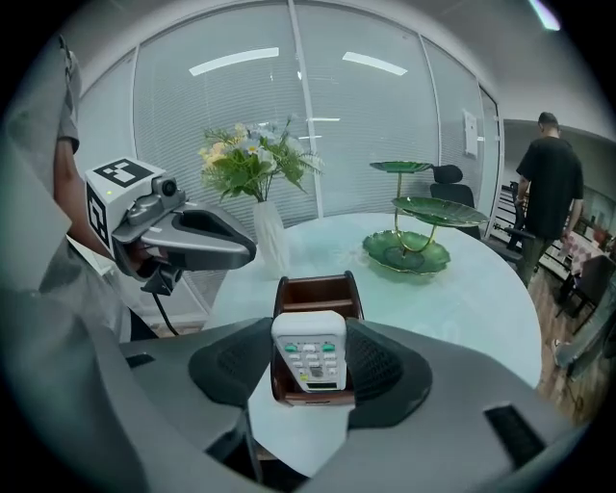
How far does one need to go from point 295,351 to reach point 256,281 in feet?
1.136

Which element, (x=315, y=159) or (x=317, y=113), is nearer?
(x=315, y=159)

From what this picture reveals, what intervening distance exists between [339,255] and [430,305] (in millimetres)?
293

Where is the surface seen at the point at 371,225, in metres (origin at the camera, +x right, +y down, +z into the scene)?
(0.300, -0.105, 0.666)

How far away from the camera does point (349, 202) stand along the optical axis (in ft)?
3.008

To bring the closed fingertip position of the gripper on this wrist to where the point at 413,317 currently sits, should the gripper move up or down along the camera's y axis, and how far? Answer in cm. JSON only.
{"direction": "down", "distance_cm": 8.2}

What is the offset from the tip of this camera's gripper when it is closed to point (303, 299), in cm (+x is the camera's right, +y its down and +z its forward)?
(0.0, 2.4, 10.0)

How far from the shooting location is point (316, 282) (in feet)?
0.669

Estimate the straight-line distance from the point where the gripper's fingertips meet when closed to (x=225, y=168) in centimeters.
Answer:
23.9

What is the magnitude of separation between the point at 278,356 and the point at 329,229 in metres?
0.610

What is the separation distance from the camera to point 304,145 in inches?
28.26

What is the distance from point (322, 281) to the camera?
204mm

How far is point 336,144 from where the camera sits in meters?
0.742

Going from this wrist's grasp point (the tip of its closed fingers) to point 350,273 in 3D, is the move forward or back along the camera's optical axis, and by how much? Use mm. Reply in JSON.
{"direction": "forward", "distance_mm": 91}

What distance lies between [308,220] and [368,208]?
0.431 meters

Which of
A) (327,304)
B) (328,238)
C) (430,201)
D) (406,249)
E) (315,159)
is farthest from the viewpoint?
(328,238)

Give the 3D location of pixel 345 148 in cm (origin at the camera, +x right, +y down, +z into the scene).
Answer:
(21.6, -59.1, 75.9)

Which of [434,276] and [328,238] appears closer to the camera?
[434,276]

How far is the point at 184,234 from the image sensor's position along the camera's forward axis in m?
0.106

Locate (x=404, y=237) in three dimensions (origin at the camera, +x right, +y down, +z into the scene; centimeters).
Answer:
(31.6, -3.4, 42.9)

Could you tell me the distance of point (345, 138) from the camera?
2.397 ft

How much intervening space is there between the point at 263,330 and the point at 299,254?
0.432 metres

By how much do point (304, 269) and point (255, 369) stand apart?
35.9cm

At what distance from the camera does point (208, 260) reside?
0.110 m

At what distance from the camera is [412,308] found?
248mm

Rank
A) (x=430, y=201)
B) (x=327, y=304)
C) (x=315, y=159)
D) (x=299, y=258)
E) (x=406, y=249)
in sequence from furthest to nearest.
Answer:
(x=299, y=258), (x=406, y=249), (x=430, y=201), (x=315, y=159), (x=327, y=304)

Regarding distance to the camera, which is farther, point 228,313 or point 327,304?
point 228,313
